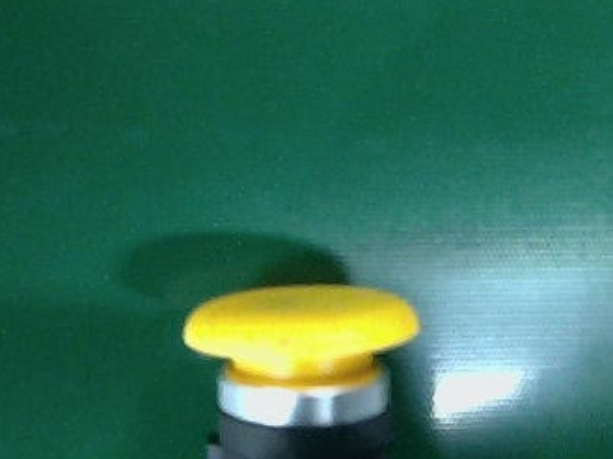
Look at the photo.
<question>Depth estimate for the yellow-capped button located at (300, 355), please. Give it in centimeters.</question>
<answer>Depth: 13.8 centimeters.</answer>
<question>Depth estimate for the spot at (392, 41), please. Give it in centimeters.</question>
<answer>Depth: 15.9 centimeters.</answer>
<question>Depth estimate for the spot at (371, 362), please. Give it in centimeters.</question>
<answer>Depth: 14.8 centimeters.</answer>
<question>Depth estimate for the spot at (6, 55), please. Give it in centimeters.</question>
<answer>Depth: 14.8 centimeters.</answer>
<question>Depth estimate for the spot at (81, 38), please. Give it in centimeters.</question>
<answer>Depth: 15.0 centimeters.</answer>
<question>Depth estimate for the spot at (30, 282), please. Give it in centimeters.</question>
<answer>Depth: 15.2 centimeters.</answer>
